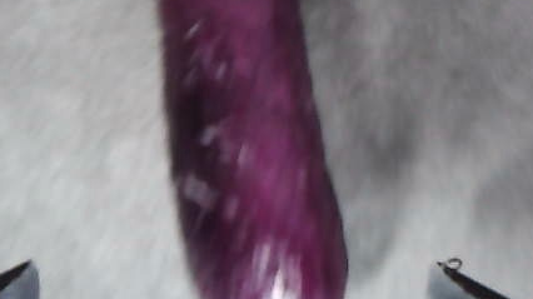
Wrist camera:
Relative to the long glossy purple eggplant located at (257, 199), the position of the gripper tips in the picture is lower.
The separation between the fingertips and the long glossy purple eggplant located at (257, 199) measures 2 cm.
